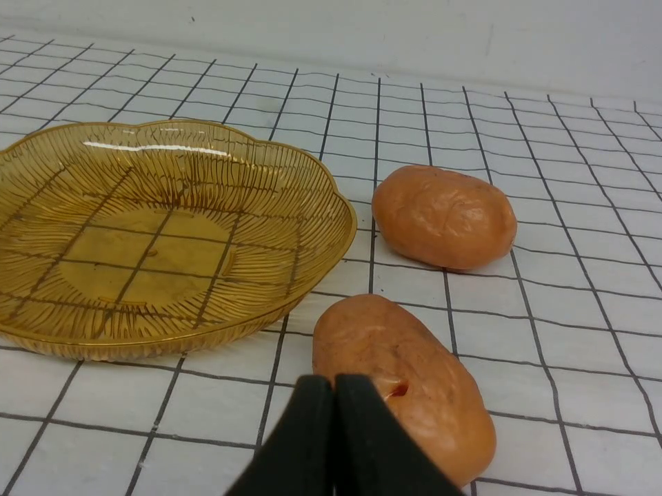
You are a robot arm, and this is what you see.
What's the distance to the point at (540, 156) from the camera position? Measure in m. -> roughly 0.592 m
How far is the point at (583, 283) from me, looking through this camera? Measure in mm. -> roughly 424 mm
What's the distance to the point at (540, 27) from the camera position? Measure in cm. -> roughly 70.5 cm
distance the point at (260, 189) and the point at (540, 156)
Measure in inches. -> roughly 11.3 in
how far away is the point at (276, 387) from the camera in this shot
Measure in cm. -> roughly 31.2 cm
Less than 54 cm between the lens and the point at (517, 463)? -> yes
